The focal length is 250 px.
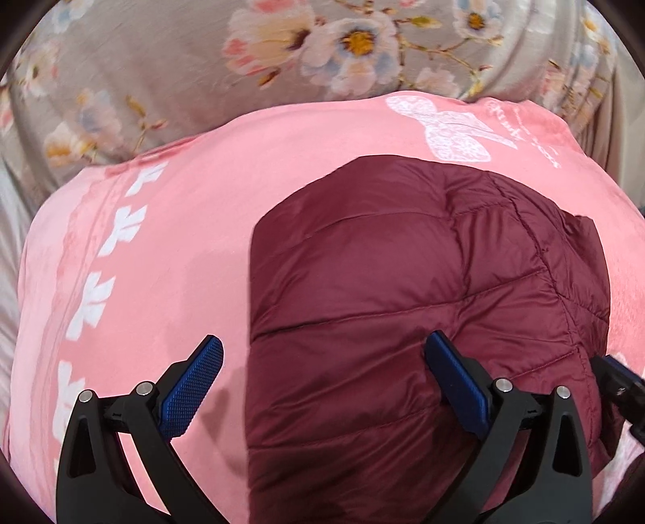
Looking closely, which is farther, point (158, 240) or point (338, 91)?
point (338, 91)

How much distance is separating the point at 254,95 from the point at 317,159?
255 mm

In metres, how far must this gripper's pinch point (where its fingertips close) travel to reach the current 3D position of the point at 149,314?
0.218

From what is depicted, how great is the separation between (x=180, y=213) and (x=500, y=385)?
399 mm

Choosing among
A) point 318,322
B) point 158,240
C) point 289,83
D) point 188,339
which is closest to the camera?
point 318,322

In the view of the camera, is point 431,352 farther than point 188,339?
No

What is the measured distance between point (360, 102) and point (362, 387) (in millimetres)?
551

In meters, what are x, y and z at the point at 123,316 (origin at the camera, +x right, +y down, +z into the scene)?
(-0.243, 0.066, 0.225)

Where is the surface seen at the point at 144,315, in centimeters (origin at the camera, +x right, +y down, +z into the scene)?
(-20.3, 6.1, 22.4)

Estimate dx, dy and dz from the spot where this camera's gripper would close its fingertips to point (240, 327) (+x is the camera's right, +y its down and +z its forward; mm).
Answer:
(-73, 23, 75)

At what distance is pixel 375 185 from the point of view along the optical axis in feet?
0.497

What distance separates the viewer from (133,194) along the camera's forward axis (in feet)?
1.240

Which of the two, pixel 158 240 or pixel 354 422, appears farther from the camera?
pixel 158 240

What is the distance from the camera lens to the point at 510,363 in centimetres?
9.2

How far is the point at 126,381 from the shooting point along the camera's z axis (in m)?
0.174

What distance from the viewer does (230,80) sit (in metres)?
0.366

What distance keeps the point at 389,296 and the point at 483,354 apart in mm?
61

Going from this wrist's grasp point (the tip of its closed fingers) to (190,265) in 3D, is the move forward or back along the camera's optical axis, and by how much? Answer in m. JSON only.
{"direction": "forward", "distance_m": 0.133}

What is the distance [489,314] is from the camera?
11.0 centimetres

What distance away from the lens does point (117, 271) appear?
0.895ft

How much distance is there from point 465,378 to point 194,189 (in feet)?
1.363

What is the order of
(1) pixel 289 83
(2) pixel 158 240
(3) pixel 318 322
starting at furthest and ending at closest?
(1) pixel 289 83
(2) pixel 158 240
(3) pixel 318 322

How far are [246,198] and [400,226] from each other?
9.54 inches

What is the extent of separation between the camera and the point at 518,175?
280 mm

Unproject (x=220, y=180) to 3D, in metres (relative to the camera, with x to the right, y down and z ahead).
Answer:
(-0.160, -0.128, 0.351)

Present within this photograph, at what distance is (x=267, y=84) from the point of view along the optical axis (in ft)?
1.321

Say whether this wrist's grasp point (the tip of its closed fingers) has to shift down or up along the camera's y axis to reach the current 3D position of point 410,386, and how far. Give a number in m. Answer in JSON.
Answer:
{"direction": "down", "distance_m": 0.021}
